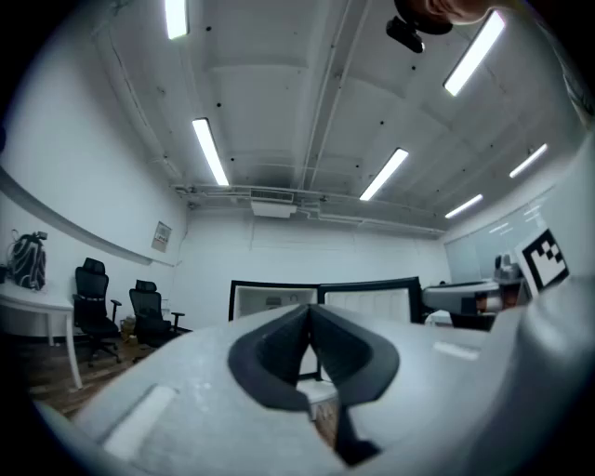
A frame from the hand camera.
Of the two, the spot at pixel column 228, row 126 and the fridge at column 271, row 299, the farther is the spot at pixel column 228, row 126.
From where the picture was taken, the spot at pixel column 360, row 178 is about 3.03 metres away.
Relative to the camera, the spot at pixel column 224, row 143 sits at a depth of 2.04 metres.
The spot at pixel column 186, row 150 sits 1.94 metres from the camera.
From the fridge at column 271, row 299 to the spot at pixel column 249, row 205 it is 3.13 metres.
Measured from the camera, the farther of the spot at pixel column 388, row 297 and the spot at pixel column 249, row 205 is the spot at pixel column 249, row 205.
